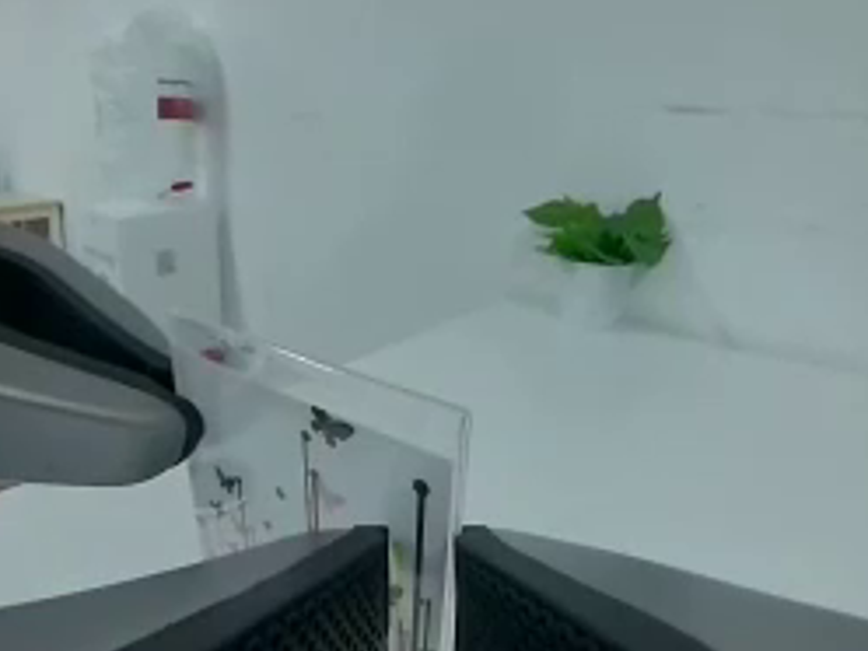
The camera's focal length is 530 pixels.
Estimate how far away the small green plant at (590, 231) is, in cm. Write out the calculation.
Actual span ≈ 16.2 cm
Endpoints: (544, 233), (667, 228)
Span in the image = √((667 − 544)² + (233 − 228)²) = 123 px
Distance from the camera = focal length × actual span / span in the image = 530 × 16.2 / 123 = 69.8 cm
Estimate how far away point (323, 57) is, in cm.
101.1
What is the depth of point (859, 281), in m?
0.547
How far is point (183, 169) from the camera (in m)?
1.270
